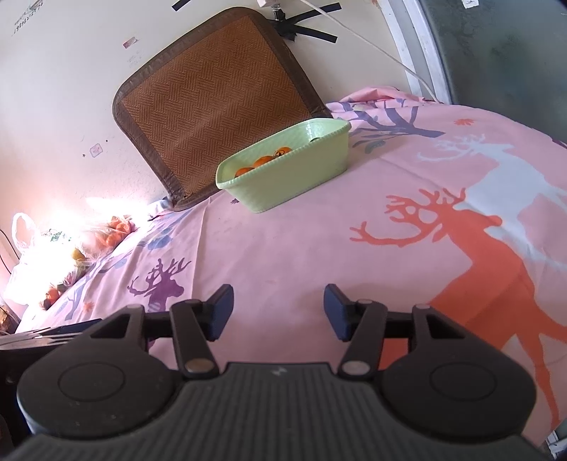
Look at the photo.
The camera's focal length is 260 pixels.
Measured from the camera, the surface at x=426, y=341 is 6.1 cm away.
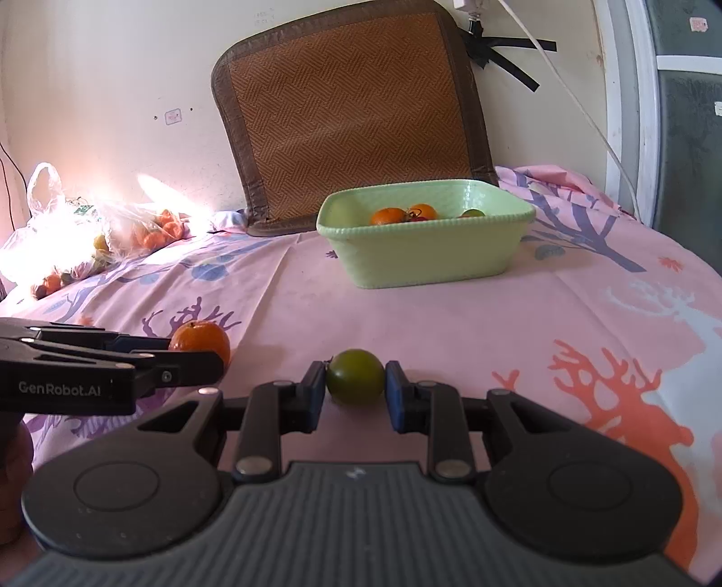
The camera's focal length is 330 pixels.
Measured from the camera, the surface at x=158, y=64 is 41.7 cm away.
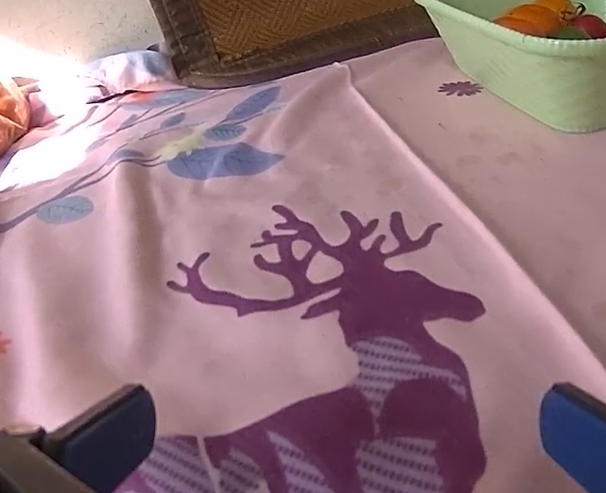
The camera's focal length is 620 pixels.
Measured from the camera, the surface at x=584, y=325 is 18.5 cm away.
